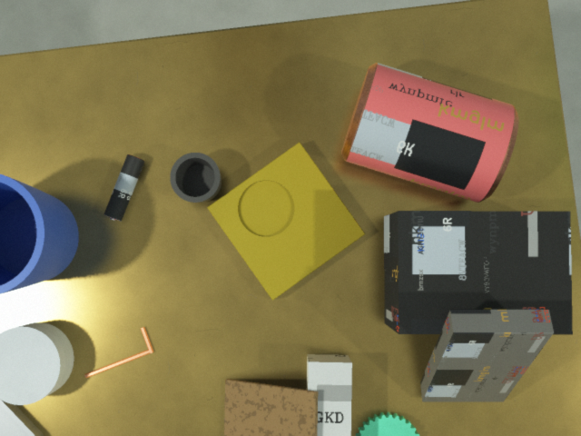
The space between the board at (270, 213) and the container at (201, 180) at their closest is 0.4 cm.
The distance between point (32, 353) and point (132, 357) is 7.3 cm.
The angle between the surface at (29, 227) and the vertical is 90 degrees.
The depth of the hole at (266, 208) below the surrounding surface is 0.3 cm.
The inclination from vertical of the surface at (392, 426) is 90 degrees.
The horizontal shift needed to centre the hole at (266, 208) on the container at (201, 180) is 5.6 cm.
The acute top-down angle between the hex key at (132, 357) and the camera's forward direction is 71 degrees.
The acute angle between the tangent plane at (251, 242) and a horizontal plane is 0 degrees.
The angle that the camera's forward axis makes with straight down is 3 degrees.
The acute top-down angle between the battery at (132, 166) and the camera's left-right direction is 69 degrees.
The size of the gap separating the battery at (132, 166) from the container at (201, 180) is 2.8 cm.
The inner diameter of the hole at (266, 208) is 4.3 cm.
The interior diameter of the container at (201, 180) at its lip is 2.9 cm.
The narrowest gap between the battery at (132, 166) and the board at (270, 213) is 5.9 cm.
